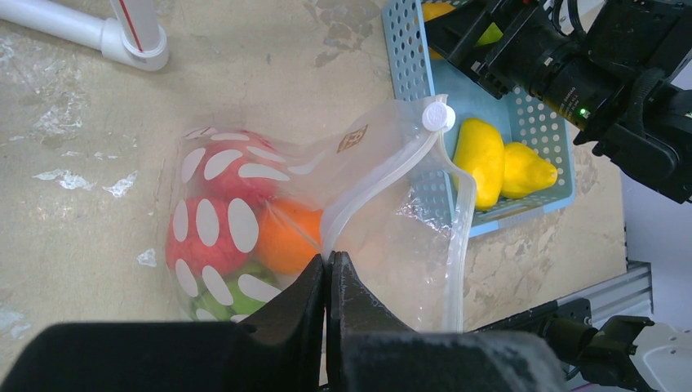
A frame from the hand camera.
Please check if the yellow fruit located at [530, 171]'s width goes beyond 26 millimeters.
Yes.
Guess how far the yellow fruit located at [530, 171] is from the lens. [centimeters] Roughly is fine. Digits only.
44
